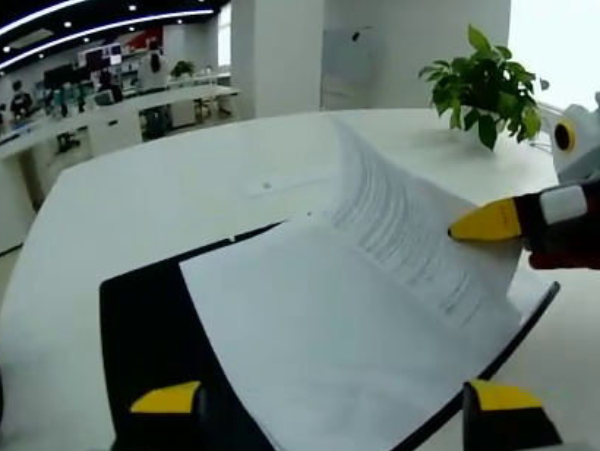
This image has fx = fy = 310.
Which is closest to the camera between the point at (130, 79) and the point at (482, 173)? point at (482, 173)
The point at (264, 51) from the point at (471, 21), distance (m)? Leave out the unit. 1.8
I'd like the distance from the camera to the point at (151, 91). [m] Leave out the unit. 3.7
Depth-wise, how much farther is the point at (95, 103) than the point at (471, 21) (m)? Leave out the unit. 0.6
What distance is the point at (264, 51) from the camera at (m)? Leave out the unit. 2.5
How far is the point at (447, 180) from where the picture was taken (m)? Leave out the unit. 0.6
